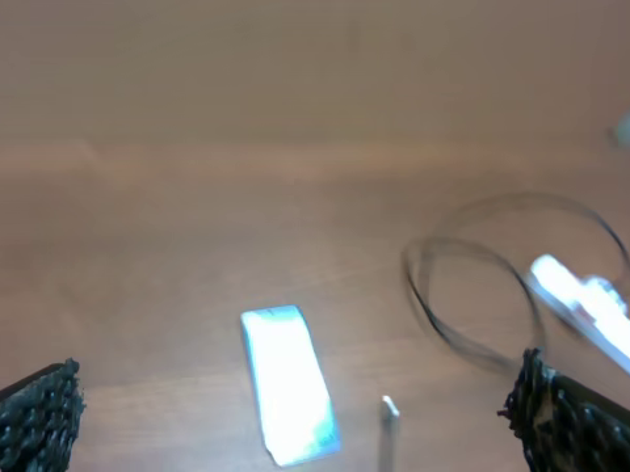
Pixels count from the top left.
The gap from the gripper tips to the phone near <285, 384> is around 405 millimetres.
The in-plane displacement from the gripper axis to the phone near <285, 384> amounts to 2 millimetres right and 288 millimetres down.
